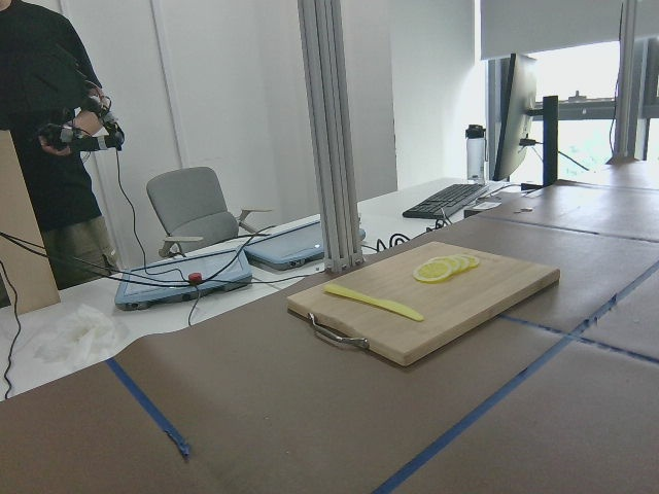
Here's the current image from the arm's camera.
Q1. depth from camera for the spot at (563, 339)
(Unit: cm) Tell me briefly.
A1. That's 55.1 centimetres.

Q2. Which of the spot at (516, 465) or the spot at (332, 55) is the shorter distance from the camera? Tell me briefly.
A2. The nearer one is the spot at (516, 465).

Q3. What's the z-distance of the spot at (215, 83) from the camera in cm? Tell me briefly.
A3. About 262.3 centimetres from the camera.

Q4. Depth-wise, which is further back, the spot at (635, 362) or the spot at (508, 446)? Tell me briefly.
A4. The more distant is the spot at (635, 362).

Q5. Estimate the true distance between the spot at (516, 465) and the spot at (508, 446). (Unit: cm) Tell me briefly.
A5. Around 2.3 centimetres, point to point.

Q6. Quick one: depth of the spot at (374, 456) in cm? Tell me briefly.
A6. About 40.5 centimetres.

